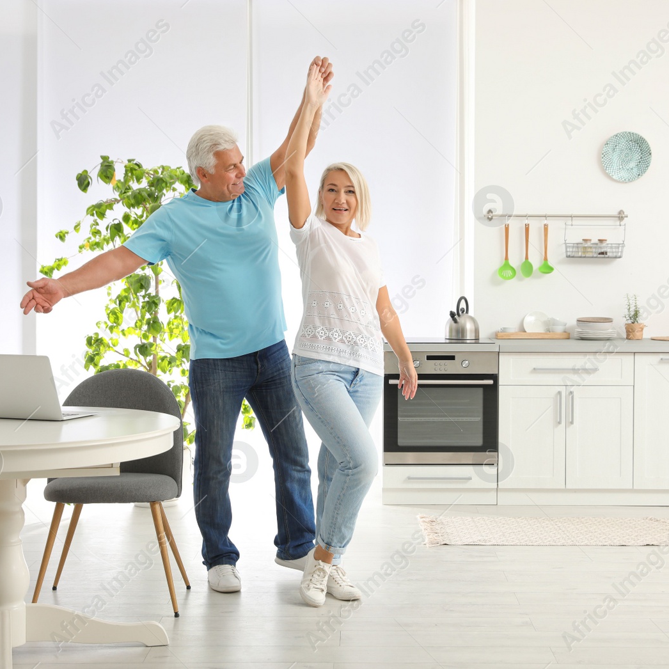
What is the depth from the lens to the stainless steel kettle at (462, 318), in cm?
399.4
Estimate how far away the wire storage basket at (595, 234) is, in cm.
418.8
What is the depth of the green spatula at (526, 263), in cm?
426.2
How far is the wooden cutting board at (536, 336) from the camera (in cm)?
411.7
